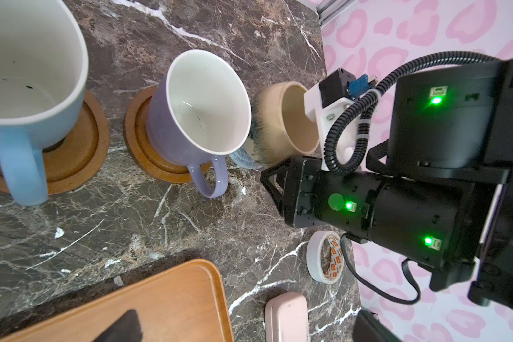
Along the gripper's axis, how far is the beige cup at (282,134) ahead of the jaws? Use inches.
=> 8 inches
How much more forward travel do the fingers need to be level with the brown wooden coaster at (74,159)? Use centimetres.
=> 14 centimetres
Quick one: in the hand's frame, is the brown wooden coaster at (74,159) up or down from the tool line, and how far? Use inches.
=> 1 inch up
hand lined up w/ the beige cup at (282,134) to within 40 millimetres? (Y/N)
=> N
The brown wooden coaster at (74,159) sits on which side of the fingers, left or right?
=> left
